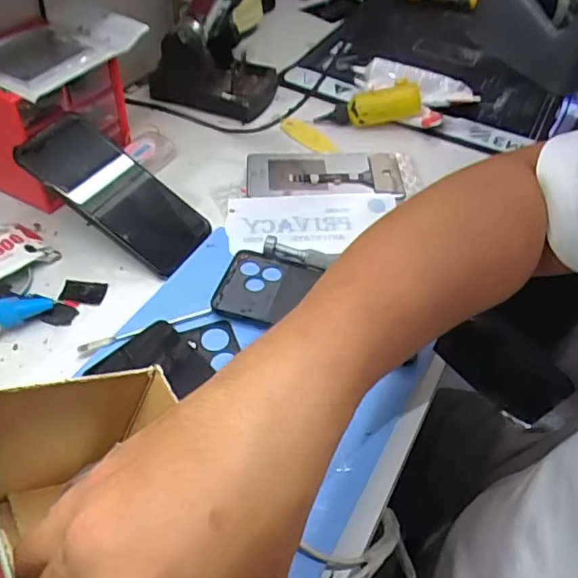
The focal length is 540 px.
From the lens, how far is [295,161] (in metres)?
0.591

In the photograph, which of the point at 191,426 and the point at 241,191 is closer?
the point at 191,426

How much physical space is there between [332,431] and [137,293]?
30.8 cm

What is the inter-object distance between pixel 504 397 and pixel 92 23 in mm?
532

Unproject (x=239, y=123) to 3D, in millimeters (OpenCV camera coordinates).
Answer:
(-60, -201, 651)

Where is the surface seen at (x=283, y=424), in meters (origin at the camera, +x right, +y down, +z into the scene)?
(-0.002, 0.051, 0.202)

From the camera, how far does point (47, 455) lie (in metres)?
0.298

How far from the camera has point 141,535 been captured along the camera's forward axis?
18.5cm

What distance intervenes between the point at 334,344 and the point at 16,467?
0.631 feet

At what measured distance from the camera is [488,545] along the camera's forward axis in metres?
0.373

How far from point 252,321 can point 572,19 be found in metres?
0.633

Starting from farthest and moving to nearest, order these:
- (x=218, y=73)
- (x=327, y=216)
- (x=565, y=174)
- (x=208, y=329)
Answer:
(x=218, y=73) → (x=327, y=216) → (x=208, y=329) → (x=565, y=174)

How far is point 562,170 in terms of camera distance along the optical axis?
306mm

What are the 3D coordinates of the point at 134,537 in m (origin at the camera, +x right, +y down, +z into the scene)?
(-0.053, 0.085, 0.185)

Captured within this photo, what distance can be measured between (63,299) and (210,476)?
0.314 metres

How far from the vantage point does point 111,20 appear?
556mm

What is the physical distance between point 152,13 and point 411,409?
0.703 metres

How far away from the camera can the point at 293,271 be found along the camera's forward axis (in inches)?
18.74

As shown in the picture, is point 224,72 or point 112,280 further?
point 224,72

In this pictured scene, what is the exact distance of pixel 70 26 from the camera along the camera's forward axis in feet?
1.811

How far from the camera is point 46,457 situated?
0.980ft

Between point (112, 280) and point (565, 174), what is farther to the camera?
point (112, 280)

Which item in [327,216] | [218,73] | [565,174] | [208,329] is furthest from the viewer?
[218,73]
